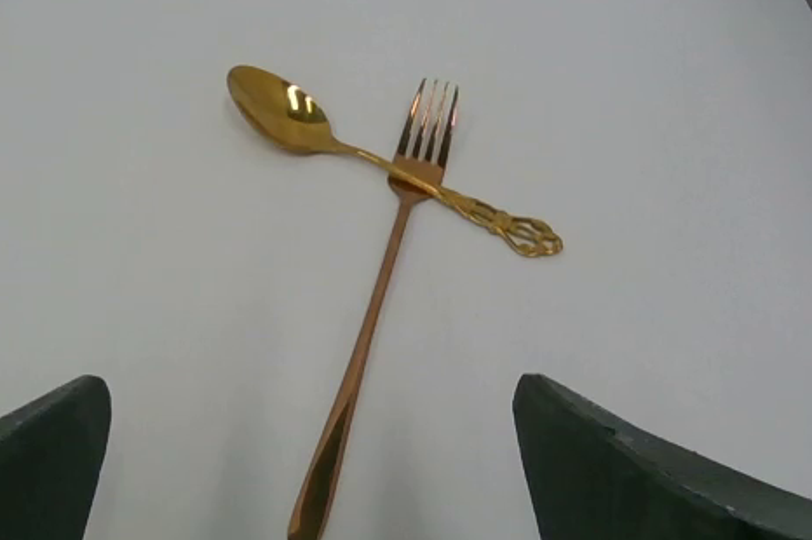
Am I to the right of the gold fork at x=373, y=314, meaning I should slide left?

no

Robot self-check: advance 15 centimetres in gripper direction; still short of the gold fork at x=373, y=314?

no

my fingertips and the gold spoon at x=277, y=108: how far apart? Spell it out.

eighteen centimetres

